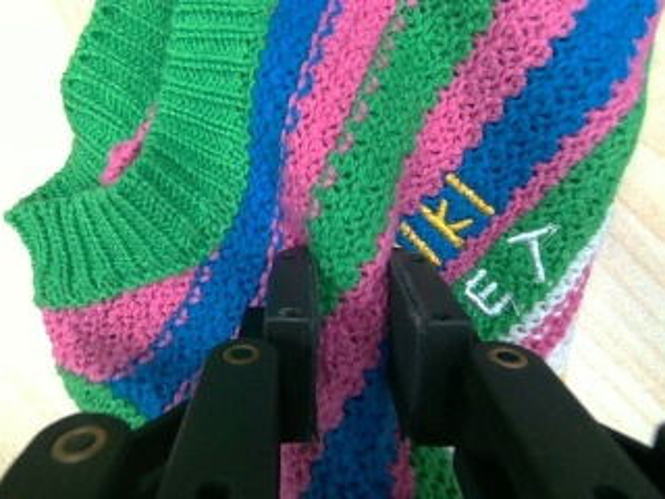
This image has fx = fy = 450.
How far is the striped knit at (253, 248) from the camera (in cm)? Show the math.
Real size ≈ 11.2 cm
Endpoints: (28, 248), (597, 248)
Size in the image = 597 - 28 = 569 px
Depth = focal length · real size / size in the image = 450 · 11.2 / 569 = 8.9 cm
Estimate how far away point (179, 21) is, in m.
0.093
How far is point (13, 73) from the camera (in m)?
0.116
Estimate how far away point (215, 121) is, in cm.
9.3
